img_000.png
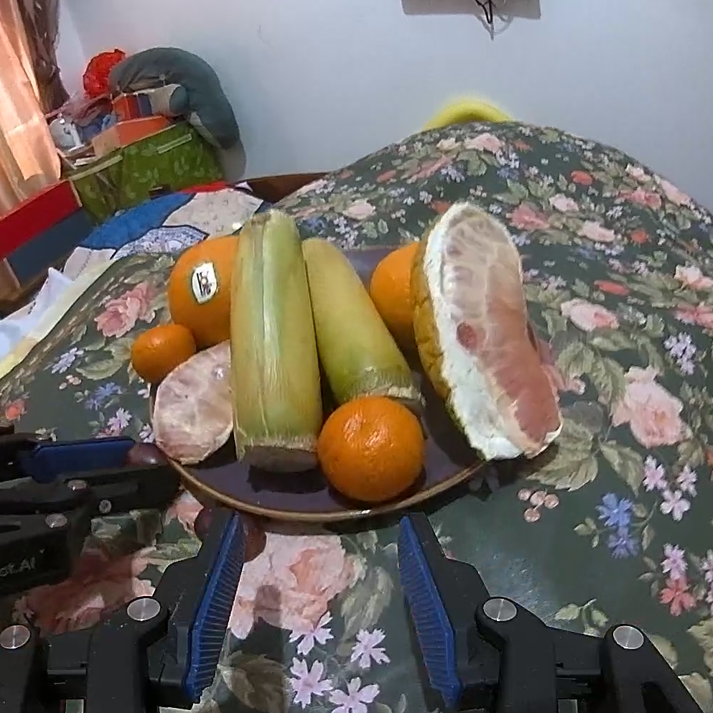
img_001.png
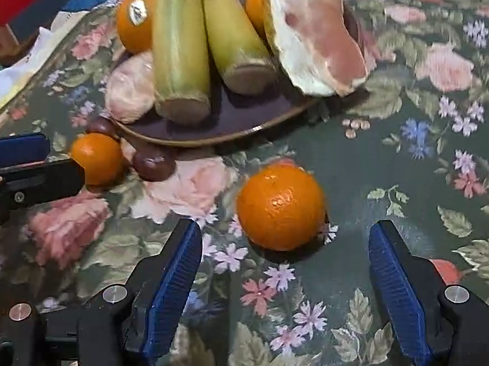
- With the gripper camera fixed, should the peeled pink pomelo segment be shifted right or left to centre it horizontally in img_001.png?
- Left
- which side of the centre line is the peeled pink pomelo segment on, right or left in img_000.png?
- Left
